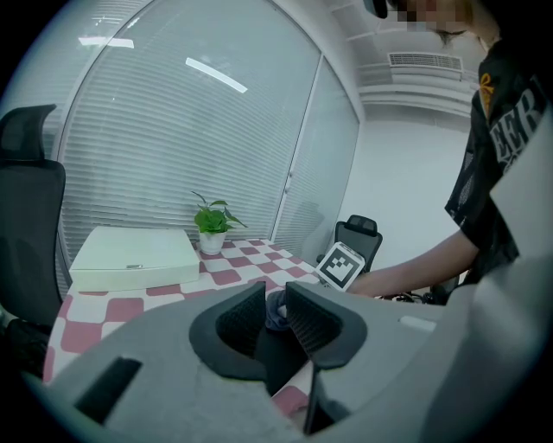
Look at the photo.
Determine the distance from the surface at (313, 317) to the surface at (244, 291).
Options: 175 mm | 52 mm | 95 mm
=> 52 mm
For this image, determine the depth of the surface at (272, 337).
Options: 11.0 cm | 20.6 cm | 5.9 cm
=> 20.6 cm
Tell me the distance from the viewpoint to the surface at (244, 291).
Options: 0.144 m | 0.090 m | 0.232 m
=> 0.090 m
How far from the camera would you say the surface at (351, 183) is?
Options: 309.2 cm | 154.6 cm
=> 154.6 cm
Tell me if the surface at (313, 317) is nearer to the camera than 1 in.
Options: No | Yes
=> No
